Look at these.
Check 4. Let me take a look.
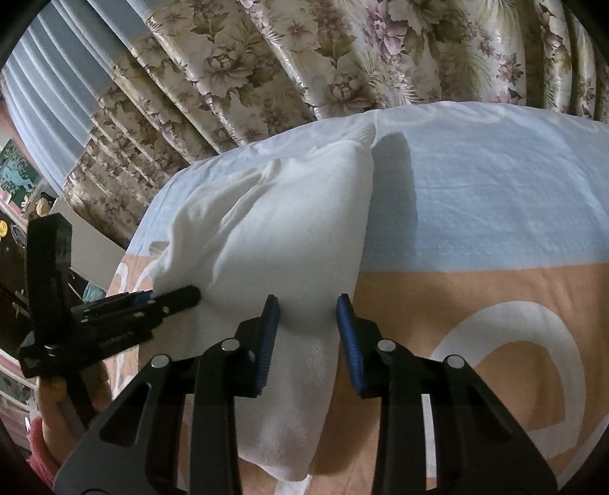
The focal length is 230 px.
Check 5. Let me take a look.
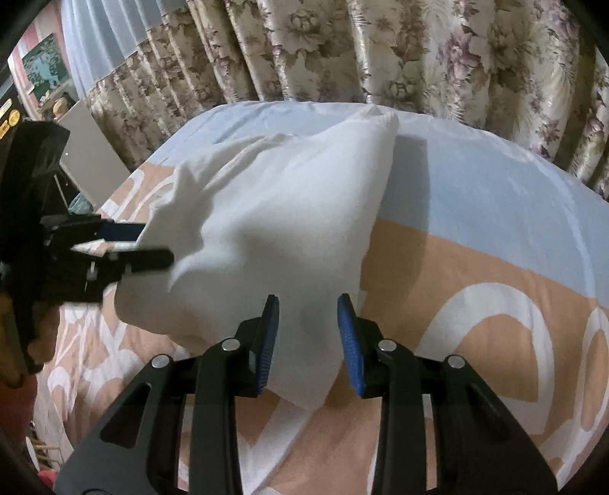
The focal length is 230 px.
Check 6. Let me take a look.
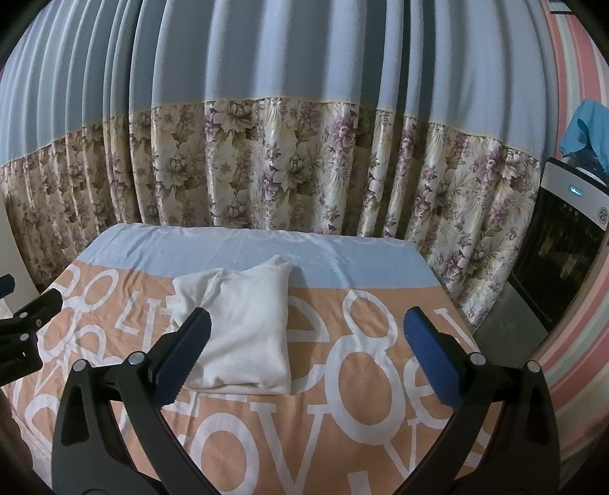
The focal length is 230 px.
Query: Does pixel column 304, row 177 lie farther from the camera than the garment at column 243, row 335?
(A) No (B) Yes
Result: B
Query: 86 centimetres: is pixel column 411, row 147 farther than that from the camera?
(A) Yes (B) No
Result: B
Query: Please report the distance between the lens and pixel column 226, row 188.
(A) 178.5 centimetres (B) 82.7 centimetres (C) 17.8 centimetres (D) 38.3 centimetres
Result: B
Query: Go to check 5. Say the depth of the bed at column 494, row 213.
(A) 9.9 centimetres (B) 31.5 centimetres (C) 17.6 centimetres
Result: C
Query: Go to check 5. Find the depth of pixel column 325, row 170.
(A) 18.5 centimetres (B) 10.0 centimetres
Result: A
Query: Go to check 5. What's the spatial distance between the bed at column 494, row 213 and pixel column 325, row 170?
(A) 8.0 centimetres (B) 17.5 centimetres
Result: B
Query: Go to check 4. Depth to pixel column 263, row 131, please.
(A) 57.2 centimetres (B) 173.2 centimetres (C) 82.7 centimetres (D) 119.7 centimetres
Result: A
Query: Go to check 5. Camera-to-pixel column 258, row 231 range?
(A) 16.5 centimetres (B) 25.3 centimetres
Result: A
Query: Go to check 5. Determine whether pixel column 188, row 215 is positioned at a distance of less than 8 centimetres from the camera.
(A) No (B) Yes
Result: A
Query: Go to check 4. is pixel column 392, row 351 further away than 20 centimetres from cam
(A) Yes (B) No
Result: B
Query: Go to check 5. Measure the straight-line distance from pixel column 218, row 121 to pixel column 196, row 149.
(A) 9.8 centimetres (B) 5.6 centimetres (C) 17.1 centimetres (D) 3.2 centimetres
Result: A
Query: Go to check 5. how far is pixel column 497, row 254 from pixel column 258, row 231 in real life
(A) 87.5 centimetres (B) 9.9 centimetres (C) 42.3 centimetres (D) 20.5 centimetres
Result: D
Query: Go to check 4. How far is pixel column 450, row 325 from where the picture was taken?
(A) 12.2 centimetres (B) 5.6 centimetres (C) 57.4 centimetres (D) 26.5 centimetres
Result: A
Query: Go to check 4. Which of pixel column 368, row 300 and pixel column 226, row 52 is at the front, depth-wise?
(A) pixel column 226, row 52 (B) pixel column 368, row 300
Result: B
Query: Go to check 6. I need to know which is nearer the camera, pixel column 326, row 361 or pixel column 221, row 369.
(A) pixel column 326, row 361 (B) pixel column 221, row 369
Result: B
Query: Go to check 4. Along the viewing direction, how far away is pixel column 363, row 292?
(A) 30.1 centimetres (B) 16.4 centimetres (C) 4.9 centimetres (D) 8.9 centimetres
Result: B
